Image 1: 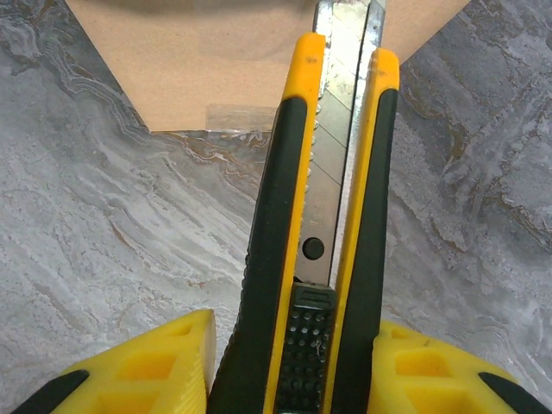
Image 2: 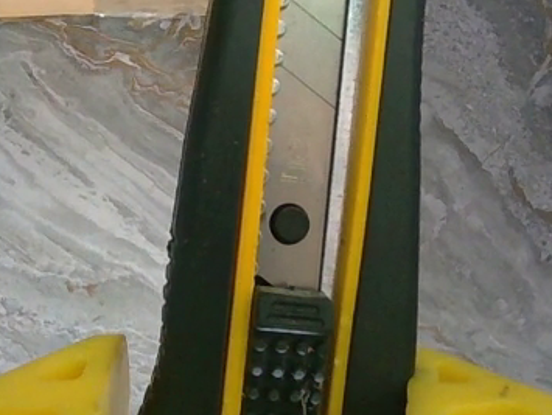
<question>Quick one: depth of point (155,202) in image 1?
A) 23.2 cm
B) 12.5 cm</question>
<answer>A) 23.2 cm</answer>
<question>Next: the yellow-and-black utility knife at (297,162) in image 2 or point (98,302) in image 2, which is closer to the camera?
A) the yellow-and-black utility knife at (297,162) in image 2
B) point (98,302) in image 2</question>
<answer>A) the yellow-and-black utility knife at (297,162) in image 2</answer>
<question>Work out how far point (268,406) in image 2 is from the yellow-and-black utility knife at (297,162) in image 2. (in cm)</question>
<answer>3.0 cm</answer>
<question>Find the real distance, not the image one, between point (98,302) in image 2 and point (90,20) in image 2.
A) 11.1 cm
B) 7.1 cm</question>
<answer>A) 11.1 cm</answer>
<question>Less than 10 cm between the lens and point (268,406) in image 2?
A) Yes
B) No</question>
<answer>A) Yes</answer>
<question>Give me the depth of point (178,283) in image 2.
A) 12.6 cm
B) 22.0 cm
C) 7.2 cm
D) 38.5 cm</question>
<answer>C) 7.2 cm</answer>
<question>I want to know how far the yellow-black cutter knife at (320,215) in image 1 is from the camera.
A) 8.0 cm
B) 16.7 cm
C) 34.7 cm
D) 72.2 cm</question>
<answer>A) 8.0 cm</answer>
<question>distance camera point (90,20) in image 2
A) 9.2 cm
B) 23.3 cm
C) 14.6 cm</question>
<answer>B) 23.3 cm</answer>
